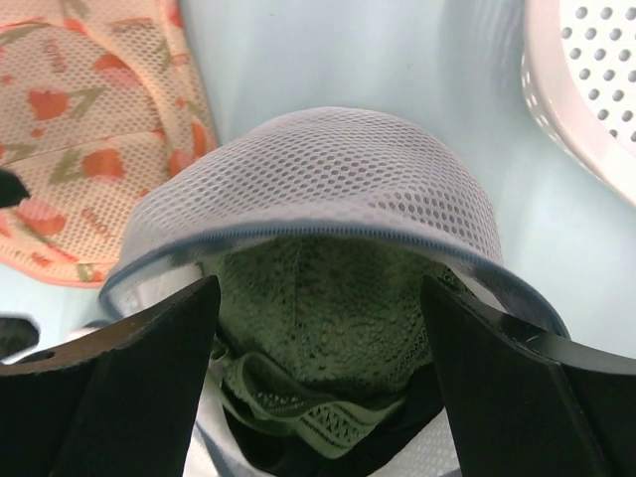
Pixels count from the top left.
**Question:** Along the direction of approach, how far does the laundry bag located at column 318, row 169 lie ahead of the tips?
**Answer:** 1.7 centimeters

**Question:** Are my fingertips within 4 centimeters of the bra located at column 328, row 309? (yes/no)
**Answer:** yes

